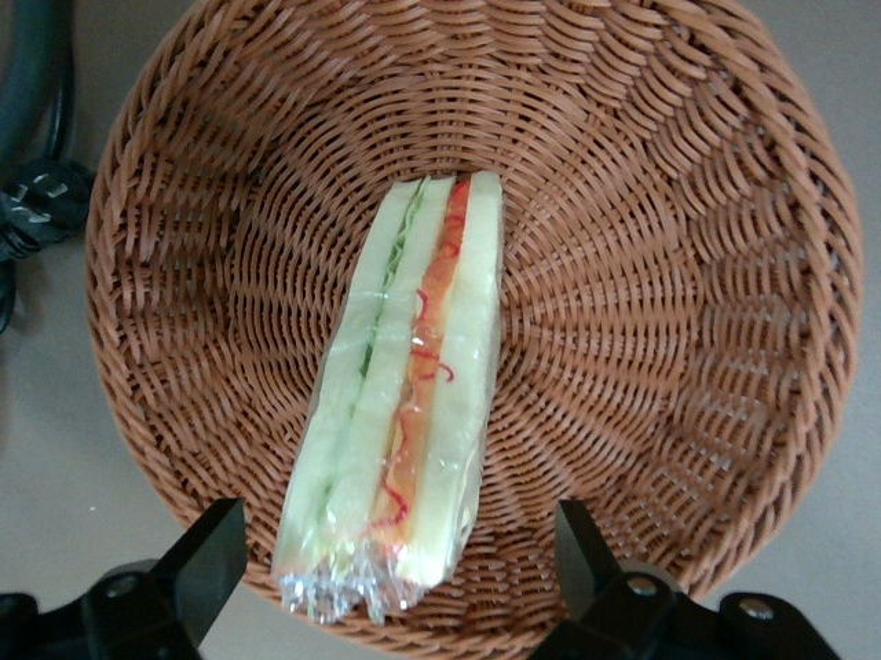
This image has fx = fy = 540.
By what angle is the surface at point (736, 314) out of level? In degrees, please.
approximately 64°
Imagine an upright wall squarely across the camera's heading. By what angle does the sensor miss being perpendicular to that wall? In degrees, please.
approximately 16°
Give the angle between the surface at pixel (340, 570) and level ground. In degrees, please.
approximately 16°
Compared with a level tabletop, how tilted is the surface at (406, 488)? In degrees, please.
approximately 41°
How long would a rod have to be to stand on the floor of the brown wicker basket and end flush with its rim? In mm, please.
approximately 40mm
